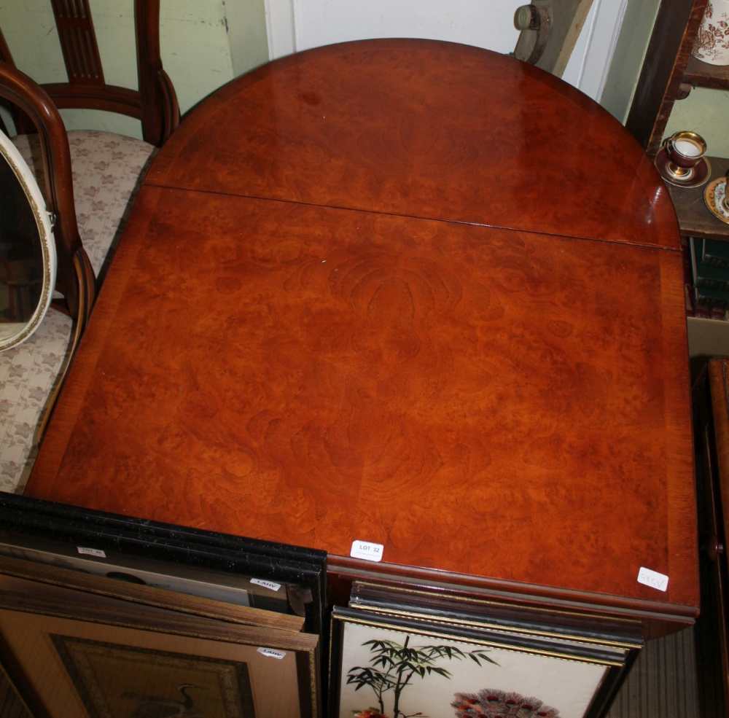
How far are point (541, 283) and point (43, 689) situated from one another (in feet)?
3.72

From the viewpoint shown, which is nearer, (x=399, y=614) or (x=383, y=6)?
(x=399, y=614)

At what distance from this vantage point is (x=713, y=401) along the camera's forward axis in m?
1.39

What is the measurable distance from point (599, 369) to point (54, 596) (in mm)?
902

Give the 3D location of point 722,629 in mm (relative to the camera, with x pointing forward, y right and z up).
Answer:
(1322, 616, -466)

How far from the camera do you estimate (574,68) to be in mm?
2170

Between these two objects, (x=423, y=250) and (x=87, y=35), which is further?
(x=87, y=35)

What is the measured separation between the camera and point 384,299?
4.30 feet

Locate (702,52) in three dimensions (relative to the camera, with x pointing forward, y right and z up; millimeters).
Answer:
(1515, 667, 606)

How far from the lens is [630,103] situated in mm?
1760

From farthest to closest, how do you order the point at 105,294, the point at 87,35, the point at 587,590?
the point at 87,35 > the point at 105,294 > the point at 587,590

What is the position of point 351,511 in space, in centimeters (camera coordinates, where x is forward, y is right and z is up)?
(109, -2, -22)

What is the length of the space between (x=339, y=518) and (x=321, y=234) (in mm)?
550

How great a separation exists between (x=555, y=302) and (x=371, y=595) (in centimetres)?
59

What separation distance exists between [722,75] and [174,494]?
128 cm

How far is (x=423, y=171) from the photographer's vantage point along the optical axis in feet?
4.93

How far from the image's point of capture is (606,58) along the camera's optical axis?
6.80 feet

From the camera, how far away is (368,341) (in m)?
1.26

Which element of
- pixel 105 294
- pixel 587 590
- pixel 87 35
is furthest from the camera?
pixel 87 35

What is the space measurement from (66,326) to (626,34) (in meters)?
1.46

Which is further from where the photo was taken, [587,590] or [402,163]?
[402,163]

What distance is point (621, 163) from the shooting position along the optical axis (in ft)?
5.04

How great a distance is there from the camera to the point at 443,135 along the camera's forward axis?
1.57 m
